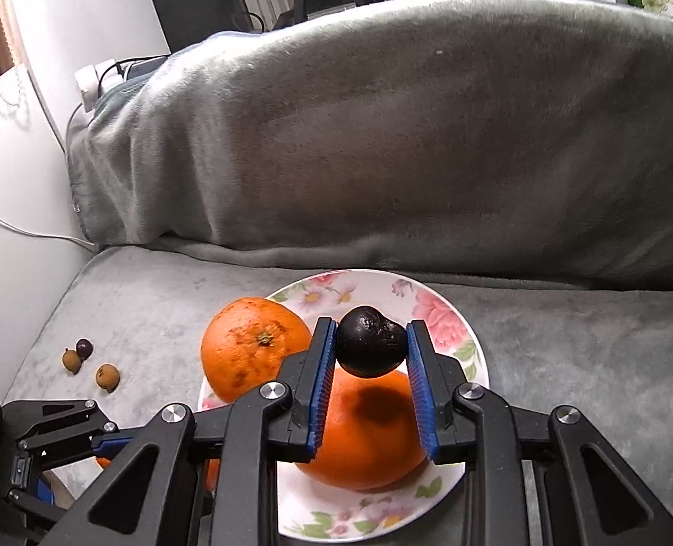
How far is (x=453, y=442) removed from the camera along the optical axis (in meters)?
0.066

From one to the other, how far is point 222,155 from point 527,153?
0.211 meters

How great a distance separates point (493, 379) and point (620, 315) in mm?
106

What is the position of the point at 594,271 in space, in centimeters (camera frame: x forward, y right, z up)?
(18.1, 18.2, -0.3)

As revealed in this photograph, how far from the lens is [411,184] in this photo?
20.0 cm

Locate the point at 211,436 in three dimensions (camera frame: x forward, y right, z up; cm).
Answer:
(7.1, -3.2, -4.1)

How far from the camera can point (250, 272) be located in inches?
12.51

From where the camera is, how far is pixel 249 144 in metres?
0.213

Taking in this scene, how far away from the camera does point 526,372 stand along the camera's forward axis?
17.1 cm

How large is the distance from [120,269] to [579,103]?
0.538m

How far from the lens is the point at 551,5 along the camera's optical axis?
0.296 ft

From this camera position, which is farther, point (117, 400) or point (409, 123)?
point (117, 400)

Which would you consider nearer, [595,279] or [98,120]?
[595,279]

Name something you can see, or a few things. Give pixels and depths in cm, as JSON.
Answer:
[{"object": "dark wrinkled fruit", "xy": [369, 349], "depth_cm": 11.2}, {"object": "grey blanket", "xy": [604, 362], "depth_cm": 15.0}]

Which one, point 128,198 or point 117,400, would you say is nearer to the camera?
point 117,400

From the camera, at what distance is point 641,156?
0.112 m

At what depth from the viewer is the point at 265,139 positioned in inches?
8.17

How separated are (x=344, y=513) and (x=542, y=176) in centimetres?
21.3
